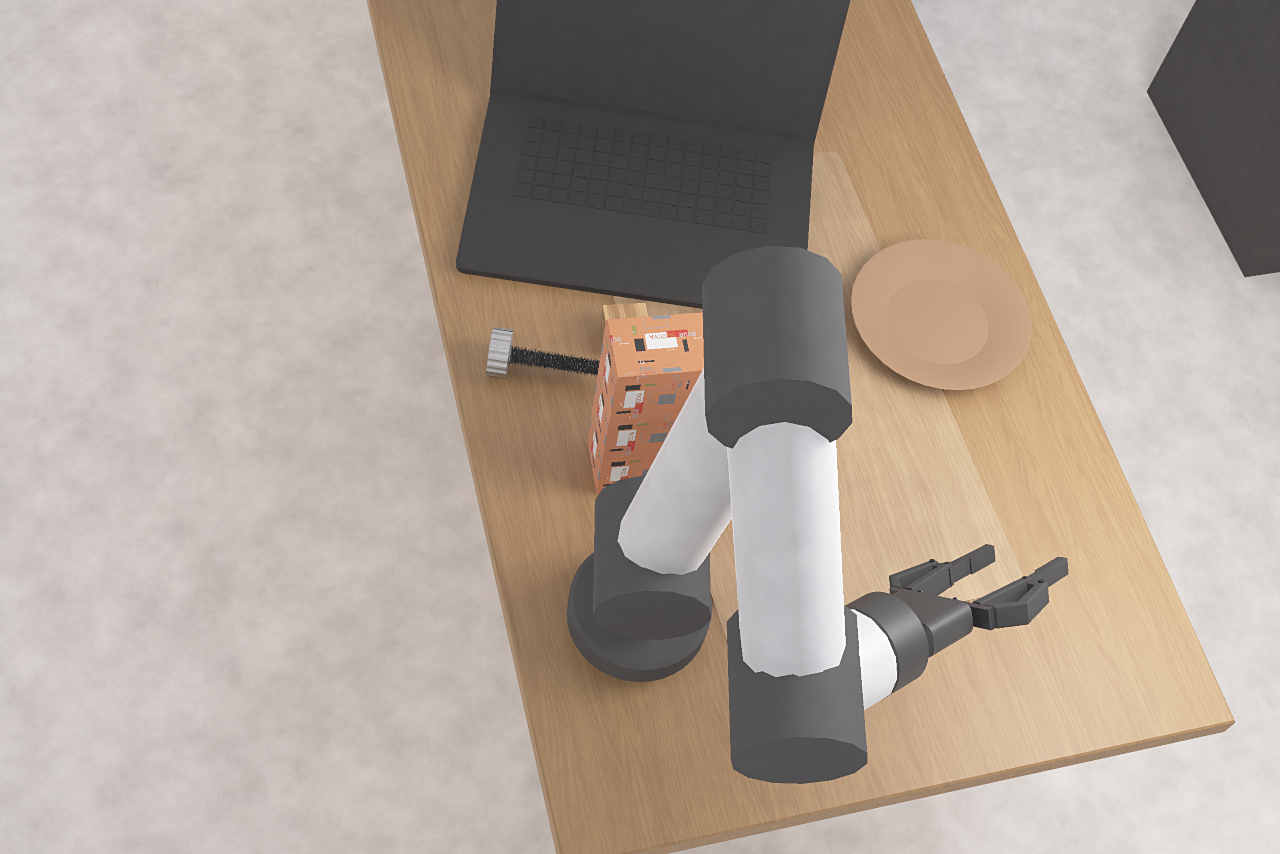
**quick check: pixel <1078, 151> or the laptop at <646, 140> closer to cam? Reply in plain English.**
The laptop at <646, 140>, it seems.

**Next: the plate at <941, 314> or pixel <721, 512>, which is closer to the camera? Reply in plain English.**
Pixel <721, 512> sits closer.

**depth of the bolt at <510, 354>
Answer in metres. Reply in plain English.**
Somewhere near 1.53 m.

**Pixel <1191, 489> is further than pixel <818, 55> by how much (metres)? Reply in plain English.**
Roughly 0.65 m.

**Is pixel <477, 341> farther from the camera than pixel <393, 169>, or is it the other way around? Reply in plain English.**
The farther one is pixel <393, 169>.

